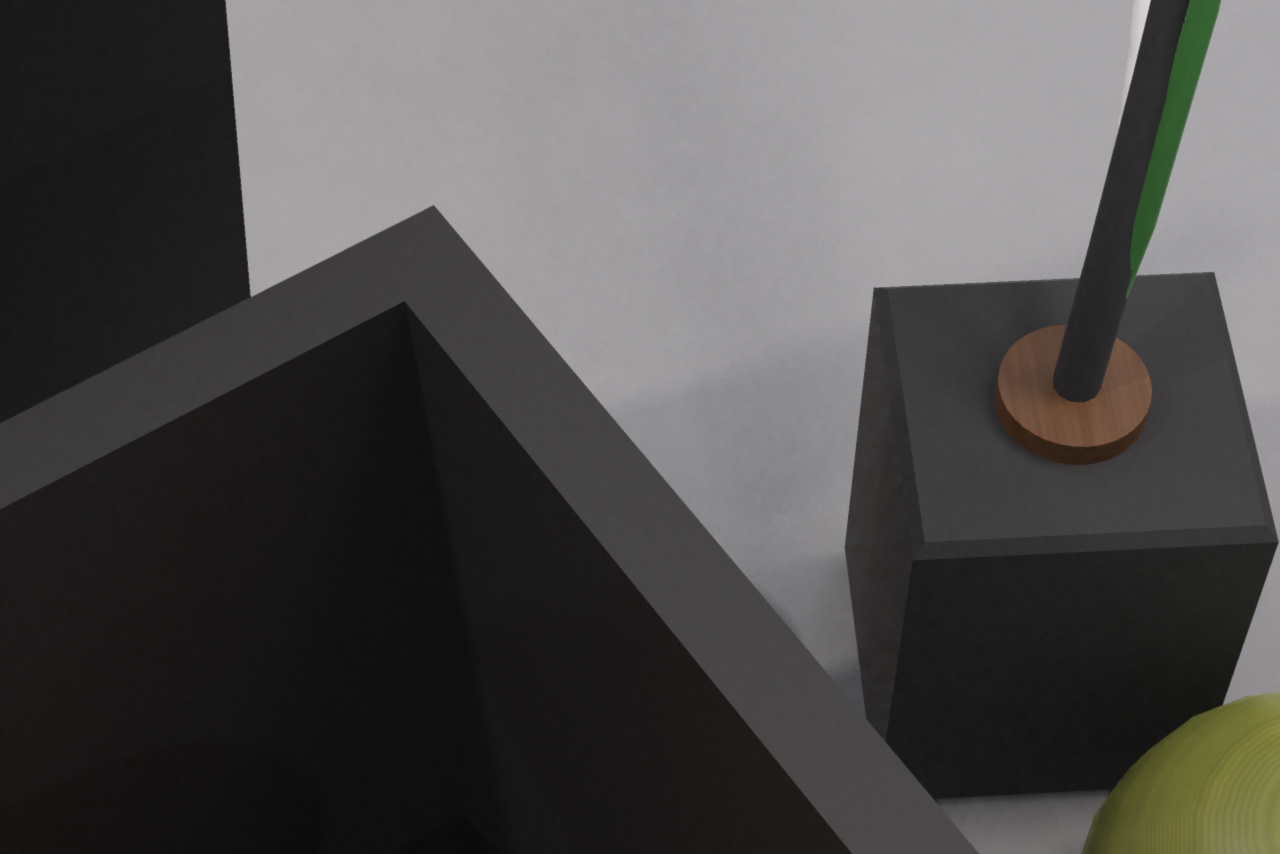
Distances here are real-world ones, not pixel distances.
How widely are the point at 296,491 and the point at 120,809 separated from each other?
0.062 m

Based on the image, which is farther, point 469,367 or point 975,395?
point 975,395

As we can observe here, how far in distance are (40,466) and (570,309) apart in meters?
0.241

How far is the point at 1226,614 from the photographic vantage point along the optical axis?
1.466 feet

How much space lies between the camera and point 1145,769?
43.5cm

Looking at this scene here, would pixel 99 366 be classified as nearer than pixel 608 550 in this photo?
No

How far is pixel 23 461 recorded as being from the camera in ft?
1.084

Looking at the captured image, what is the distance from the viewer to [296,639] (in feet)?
1.268

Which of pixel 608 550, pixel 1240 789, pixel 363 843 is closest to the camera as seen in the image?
pixel 608 550

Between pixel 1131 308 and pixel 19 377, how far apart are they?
0.182m

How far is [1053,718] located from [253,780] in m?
0.144

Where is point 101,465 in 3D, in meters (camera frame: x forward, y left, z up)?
(0.332, 0.066, -0.005)

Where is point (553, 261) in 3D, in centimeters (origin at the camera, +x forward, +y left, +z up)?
(56.9, 1.8, 3.5)

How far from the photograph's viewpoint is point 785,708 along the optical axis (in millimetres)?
310

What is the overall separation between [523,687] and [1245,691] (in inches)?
7.08

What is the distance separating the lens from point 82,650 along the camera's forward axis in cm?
35.7

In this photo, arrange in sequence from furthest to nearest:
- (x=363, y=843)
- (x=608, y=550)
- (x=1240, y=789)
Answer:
(x=363, y=843)
(x=1240, y=789)
(x=608, y=550)

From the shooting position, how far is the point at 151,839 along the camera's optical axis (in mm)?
402

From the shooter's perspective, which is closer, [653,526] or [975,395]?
[653,526]

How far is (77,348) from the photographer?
0.427 m

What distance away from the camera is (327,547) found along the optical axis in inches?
14.75

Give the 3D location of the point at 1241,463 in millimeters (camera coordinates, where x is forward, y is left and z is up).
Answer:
(437, -96, -6)

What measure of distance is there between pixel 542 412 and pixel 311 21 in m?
0.296
